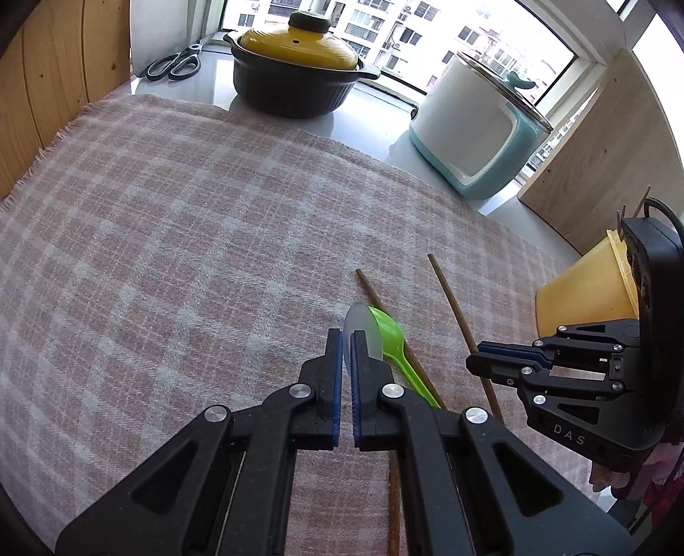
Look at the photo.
Prompt: I'd like the distance from the camera to the yellow lid located at [298, 49]. [inches] Round it. Just the number.
Response: 8

Prompt: I'd like the distance from the camera to the translucent plastic spoon located at [363, 319]. [inches] Round it. Just the number.
Response: 7

Prompt: Which has the lower depth value, the point at [407, 148] or the pink checked cloth located at [168, 256]?
Response: pink checked cloth located at [168, 256]

Prompt: Can you tell if the point at [316, 473] is more than 10 in away from the camera? Write 1 for yes and 0 for no.
Response: 0

Prompt: If I drew a straight line from the pink checked cloth located at [168, 256] to the translucent plastic spoon located at [363, 319], how long would it be? [inches] Round it. Just the number.
Response: 6

Prompt: How far is the point at [288, 136] from where the picture was taken? [inches] Round it. Just the number.
Response: 10

Prompt: At what distance from the camera does the point at [189, 327] appear? [inches] Round it. Just the number.
Response: 6

